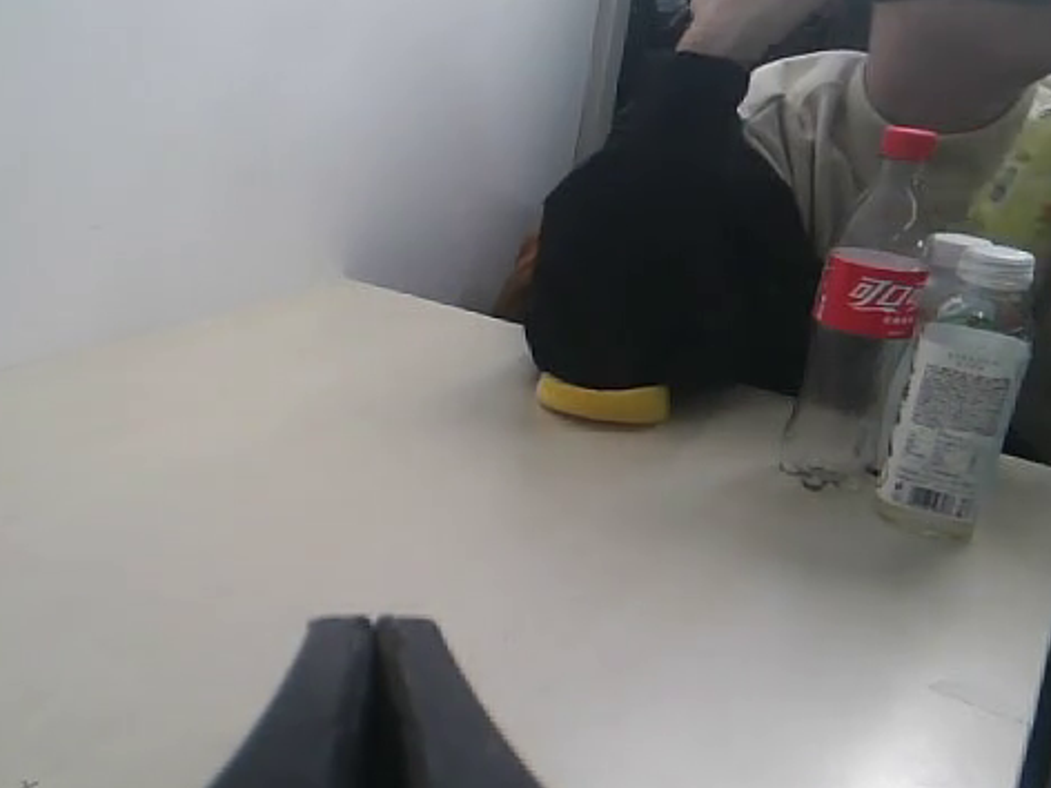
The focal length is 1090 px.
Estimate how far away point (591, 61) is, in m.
1.48
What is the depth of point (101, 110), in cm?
84.5
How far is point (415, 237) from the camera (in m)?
1.26
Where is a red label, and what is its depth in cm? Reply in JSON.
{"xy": [862, 299], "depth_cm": 67.6}
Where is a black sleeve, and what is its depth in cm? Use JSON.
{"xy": [675, 274], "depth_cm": 80.9}
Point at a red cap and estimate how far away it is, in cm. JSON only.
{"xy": [902, 143], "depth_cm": 66.7}
